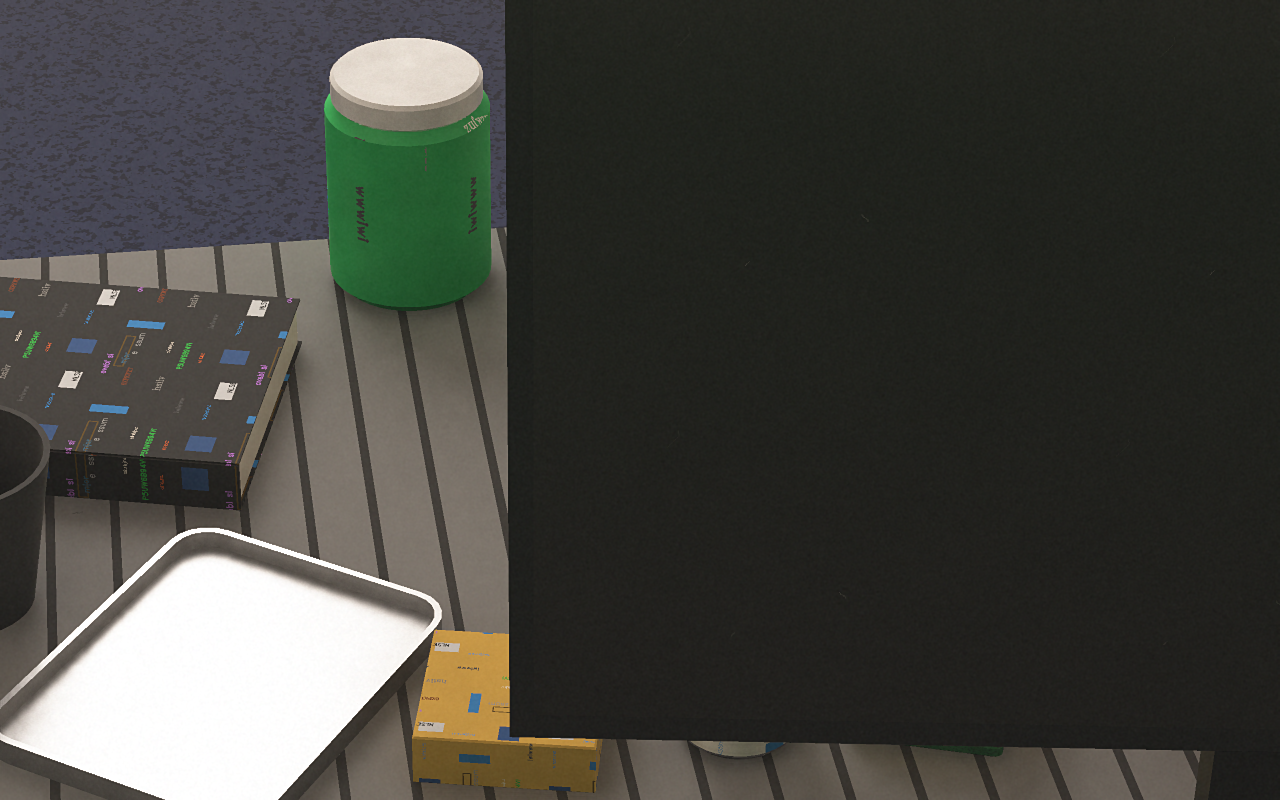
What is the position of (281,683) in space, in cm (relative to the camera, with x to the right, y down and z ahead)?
(-15.9, 12.6, 152.2)

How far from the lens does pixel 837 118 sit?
3.697 ft

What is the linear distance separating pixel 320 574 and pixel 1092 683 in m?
0.455

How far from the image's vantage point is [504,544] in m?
1.617

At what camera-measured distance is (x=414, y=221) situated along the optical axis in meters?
1.753

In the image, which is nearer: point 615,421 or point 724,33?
point 724,33

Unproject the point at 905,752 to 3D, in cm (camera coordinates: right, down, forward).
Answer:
(11.5, 15.3, 149.3)

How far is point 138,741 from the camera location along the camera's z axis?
1.486 m

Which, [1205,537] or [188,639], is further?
[188,639]

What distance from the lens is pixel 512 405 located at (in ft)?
3.907

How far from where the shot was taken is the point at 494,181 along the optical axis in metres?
3.199

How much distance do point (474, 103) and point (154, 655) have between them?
362 mm

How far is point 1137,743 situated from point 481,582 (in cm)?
41.4

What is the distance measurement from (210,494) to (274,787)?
21.5 centimetres

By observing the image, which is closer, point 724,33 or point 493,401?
point 724,33

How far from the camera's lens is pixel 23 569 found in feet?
5.068

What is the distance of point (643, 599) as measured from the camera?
123.6 centimetres
